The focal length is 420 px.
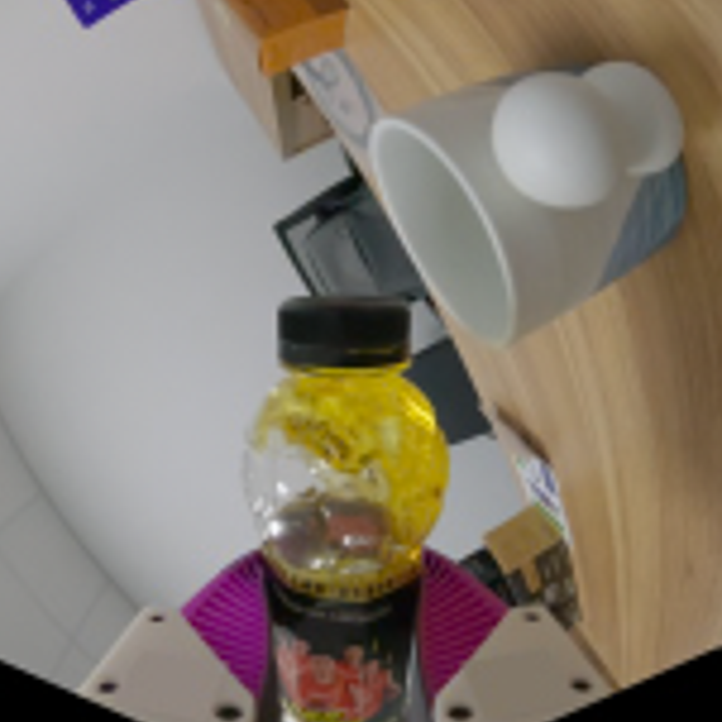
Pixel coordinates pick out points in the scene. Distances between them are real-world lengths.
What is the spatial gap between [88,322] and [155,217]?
545 mm

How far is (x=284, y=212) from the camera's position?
1549mm

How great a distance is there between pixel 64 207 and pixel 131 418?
38.84 inches

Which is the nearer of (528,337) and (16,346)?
(528,337)

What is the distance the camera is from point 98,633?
1401mm

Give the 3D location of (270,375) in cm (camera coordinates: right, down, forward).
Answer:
(-36.6, 5.5, 166.1)

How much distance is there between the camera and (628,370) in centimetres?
20.6

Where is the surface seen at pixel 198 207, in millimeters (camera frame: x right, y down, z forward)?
(-643, -624, 1508)

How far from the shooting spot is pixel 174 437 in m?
1.670

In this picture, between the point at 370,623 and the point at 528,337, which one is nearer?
the point at 370,623

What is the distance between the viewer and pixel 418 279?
1.093m

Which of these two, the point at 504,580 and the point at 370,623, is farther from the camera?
the point at 504,580

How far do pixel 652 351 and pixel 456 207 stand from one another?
124 millimetres

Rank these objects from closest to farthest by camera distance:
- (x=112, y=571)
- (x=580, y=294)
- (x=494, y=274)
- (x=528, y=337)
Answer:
1. (x=580, y=294)
2. (x=494, y=274)
3. (x=528, y=337)
4. (x=112, y=571)

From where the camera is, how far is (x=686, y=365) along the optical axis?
15.2 cm

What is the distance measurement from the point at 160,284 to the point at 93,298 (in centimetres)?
33.8

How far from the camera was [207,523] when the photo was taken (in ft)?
5.775

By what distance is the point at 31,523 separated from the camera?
1434 mm

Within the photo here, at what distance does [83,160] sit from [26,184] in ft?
0.853

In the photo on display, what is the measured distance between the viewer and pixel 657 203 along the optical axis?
4.07 inches

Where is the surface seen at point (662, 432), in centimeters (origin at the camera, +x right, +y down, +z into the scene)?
(17.6, 3.8, 19.3)

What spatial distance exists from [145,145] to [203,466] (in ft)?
4.578

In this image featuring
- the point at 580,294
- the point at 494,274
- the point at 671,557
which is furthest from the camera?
the point at 671,557
